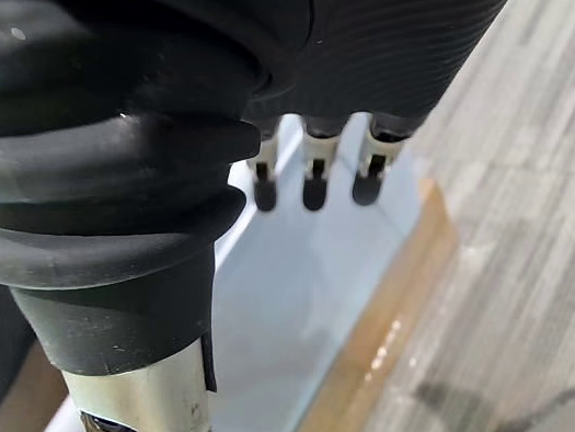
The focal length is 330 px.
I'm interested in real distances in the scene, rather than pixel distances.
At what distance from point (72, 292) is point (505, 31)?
99.6 cm

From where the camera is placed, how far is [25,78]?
0.129 feet

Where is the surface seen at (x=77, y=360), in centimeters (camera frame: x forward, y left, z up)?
(6.3, 4.3, -2.9)

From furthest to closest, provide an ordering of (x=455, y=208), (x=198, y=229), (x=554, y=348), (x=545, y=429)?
(x=455, y=208) → (x=554, y=348) → (x=545, y=429) → (x=198, y=229)

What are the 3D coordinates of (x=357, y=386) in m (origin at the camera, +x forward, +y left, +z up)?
(0.494, -0.107, -0.262)

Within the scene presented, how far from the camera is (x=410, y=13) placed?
2.40 inches

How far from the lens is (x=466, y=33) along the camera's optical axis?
0.067m

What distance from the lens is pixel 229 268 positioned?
20.9 cm

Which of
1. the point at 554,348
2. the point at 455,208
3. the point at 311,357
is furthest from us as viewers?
the point at 455,208

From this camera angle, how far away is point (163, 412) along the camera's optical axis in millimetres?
74

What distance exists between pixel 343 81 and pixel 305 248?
21.0 centimetres

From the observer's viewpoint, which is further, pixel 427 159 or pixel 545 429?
pixel 427 159

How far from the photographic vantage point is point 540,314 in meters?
0.493

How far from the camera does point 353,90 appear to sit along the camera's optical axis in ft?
0.264

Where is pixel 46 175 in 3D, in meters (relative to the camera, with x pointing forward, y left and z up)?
(0.044, 0.033, 0.005)

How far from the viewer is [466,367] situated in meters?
0.502

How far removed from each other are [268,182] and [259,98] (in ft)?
0.254

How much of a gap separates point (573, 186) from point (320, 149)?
2.027ft

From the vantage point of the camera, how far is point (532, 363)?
46.6 centimetres

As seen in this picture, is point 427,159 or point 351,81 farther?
point 427,159

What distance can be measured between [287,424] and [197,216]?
0.396 m

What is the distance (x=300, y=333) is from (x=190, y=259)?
11.18 inches

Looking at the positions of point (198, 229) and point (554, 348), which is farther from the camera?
point (554, 348)
